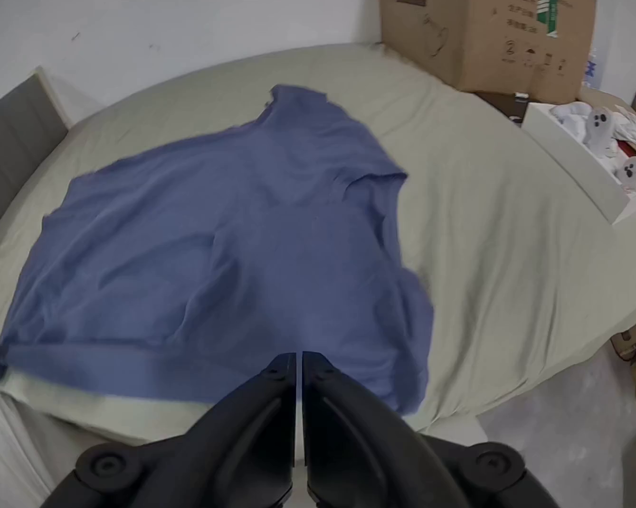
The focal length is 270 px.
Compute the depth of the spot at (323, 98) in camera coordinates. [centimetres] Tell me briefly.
Approximately 48 centimeters.
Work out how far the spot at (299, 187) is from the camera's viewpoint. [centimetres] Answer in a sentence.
The depth is 35 centimeters.
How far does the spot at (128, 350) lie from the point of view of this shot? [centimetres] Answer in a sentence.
Its depth is about 22 centimeters.
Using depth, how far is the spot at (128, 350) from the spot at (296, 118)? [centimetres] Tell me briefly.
44 centimeters
